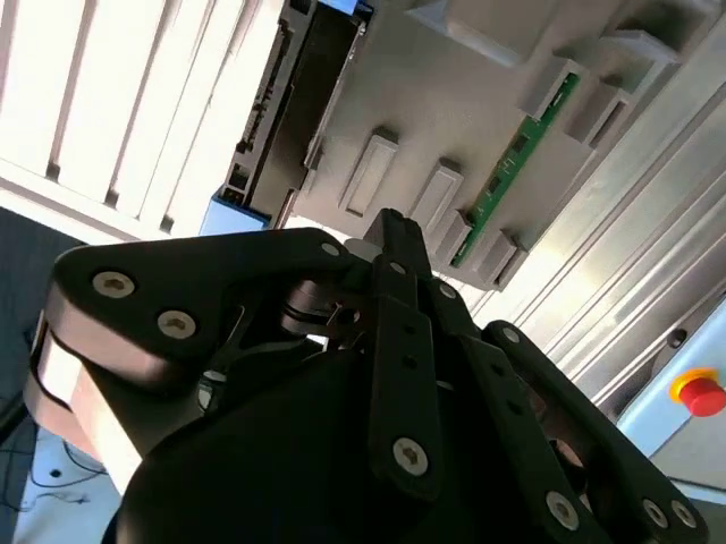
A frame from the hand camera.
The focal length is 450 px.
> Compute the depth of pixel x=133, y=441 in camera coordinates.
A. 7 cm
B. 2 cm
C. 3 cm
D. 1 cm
A
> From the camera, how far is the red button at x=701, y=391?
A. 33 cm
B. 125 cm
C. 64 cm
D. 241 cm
A
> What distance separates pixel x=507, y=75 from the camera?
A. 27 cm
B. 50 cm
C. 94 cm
A
